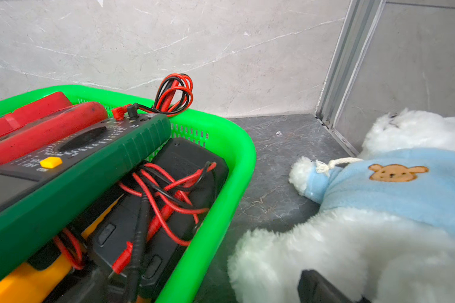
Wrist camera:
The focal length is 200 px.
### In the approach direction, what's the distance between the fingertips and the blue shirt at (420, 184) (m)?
Approximately 0.07 m

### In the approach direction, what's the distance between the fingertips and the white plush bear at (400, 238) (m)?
Approximately 0.05 m

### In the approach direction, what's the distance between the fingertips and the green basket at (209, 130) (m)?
Approximately 0.16 m

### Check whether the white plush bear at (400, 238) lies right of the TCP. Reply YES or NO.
YES

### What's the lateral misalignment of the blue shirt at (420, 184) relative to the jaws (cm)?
17 cm right

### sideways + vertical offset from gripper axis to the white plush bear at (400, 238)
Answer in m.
0.14 m right, 0.02 m down

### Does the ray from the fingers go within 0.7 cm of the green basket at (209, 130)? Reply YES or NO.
NO

